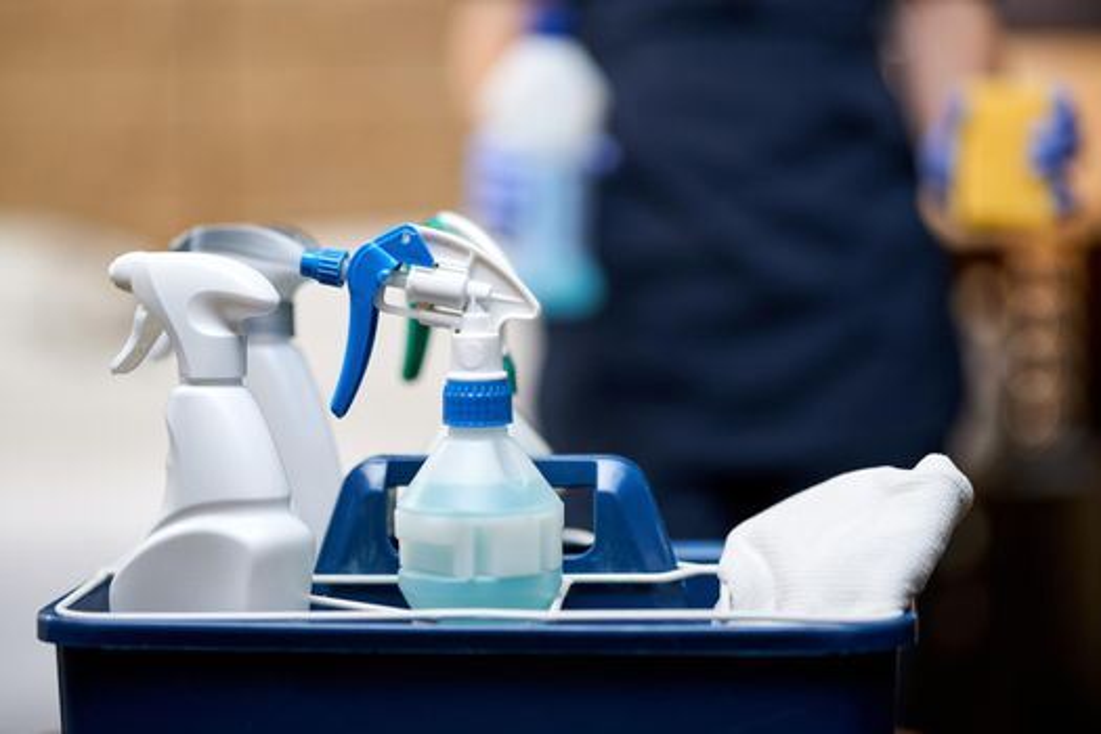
Checking pixel <839, 355> against the white terry towel, the one with less depth is the white terry towel.
Pixel <812, 118> appears at a camera distance of 2.73 m.
The distance from the camera to the yellow cleaning item is 2.38 m.
The blue trigger sprayer and pixel <649, 246> differ in depth, and the closer of them is the blue trigger sprayer.
